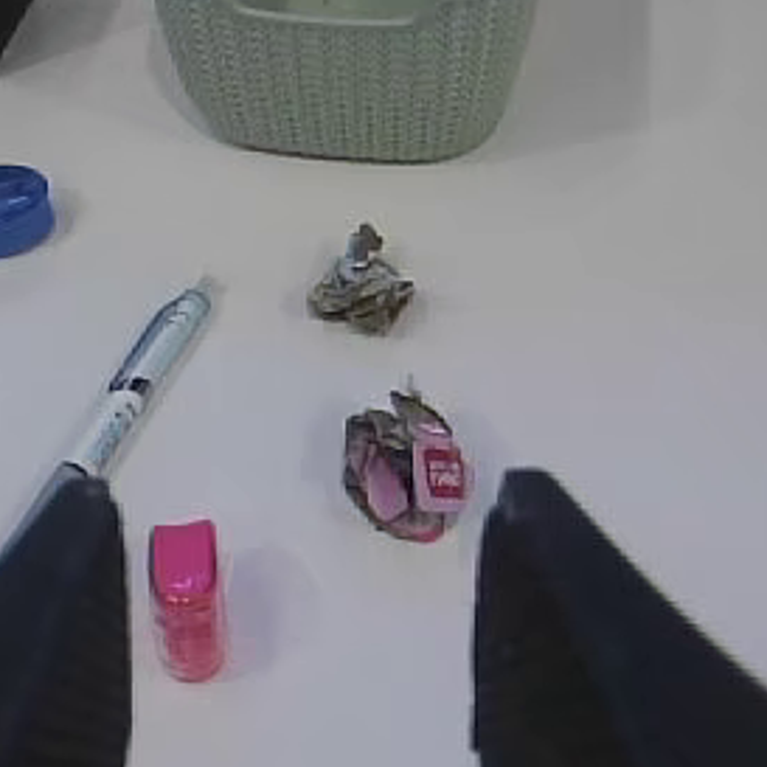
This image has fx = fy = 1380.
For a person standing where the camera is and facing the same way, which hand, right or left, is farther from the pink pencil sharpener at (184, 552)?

right

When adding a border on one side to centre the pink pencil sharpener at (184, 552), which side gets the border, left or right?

left

